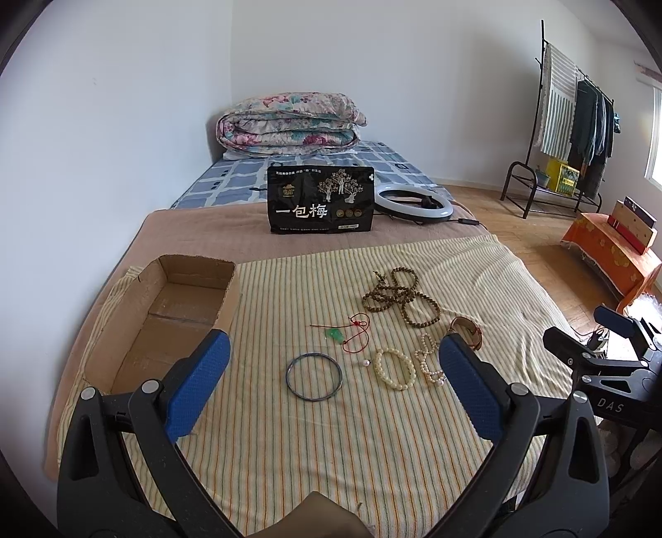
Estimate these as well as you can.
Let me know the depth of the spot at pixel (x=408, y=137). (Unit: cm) 164.7
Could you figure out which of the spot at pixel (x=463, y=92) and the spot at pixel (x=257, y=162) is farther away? spot at pixel (x=463, y=92)
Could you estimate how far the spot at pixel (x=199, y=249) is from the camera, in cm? 50.7
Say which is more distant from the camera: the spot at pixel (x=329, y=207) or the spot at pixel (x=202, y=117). spot at pixel (x=202, y=117)
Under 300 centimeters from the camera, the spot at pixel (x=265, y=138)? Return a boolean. True
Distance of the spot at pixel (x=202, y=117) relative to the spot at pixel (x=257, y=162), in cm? 36.0
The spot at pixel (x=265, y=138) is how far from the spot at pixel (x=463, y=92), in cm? 151.7
